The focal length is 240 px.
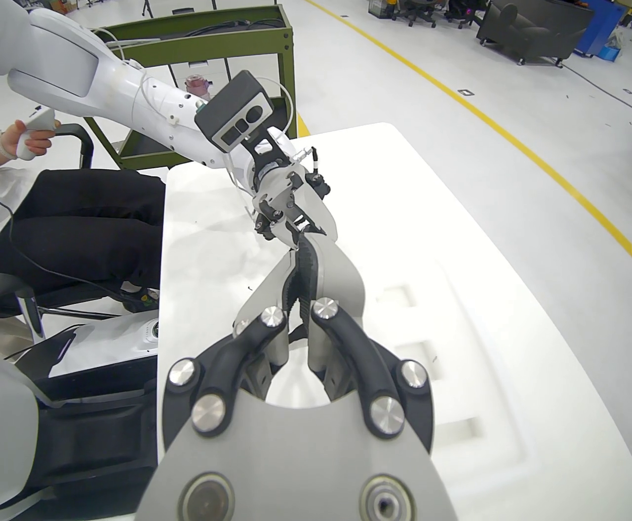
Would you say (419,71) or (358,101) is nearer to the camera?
(358,101)

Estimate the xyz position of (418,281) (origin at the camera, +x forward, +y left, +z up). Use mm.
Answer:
(367, -181, -45)

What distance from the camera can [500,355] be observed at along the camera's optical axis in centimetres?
32.4

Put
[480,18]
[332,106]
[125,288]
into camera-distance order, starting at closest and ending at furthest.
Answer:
[125,288] → [332,106] → [480,18]

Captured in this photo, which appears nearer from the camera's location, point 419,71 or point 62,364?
point 62,364

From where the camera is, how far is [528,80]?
7.234 ft

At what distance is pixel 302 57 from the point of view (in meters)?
2.748

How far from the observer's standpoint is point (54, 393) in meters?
0.561

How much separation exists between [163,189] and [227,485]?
0.774 metres

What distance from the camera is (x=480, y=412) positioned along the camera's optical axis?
0.882 ft

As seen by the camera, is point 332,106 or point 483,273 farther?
point 332,106

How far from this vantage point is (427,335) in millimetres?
321

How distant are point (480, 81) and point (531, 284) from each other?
2.337 m

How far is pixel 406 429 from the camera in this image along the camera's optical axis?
55mm

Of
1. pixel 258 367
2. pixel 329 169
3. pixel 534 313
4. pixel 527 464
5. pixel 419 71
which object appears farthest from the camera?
pixel 419 71

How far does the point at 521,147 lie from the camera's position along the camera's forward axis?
5.227ft

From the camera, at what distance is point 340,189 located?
515 millimetres

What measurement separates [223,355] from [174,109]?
1.192ft

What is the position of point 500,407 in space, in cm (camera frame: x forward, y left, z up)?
(26.8, -24.4, -18.9)

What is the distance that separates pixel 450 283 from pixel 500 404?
0.172m

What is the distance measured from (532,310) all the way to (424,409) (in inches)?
17.75

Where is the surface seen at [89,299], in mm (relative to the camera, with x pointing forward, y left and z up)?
(585, 537, -115)

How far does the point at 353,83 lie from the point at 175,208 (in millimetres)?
2496
